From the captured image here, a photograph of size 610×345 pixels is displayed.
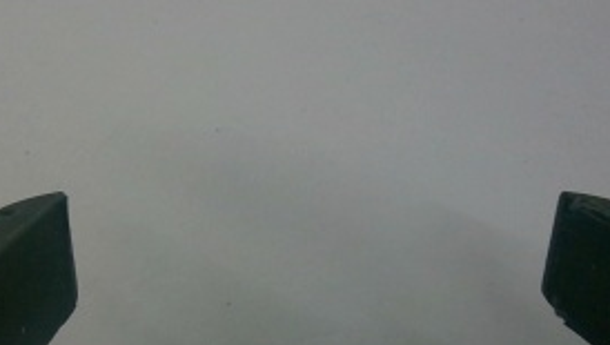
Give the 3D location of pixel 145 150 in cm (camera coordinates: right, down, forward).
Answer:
(-5.6, -0.8, 16.5)

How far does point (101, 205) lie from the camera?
15.2 centimetres

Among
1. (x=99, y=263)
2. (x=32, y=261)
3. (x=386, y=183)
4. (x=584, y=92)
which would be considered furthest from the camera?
(x=584, y=92)

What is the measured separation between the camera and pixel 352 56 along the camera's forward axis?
0.194 metres

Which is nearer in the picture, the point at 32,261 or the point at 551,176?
the point at 32,261

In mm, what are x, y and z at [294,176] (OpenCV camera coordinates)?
(-4, 2, 161)

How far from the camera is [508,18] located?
0.209 metres

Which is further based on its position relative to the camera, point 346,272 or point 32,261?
point 346,272

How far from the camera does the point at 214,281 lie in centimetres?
13.9

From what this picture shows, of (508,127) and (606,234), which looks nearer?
(606,234)

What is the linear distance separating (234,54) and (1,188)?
99mm

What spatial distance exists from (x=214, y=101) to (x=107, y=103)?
4.1 cm

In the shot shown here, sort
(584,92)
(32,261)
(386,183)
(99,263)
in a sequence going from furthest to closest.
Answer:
(584,92) > (386,183) > (99,263) > (32,261)

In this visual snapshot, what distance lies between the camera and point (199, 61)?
19.1 cm

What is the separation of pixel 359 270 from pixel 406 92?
0.074m

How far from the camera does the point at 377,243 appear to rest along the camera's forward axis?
0.148 metres

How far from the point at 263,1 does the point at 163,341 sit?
15.0 centimetres

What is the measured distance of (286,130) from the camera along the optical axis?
0.564 feet

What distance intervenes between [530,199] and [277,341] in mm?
92

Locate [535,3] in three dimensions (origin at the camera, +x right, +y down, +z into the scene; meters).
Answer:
(0.097, -0.072, 0.215)

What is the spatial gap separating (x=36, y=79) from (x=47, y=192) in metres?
0.058

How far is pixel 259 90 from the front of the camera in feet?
0.599

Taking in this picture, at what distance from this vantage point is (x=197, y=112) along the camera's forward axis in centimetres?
17.6
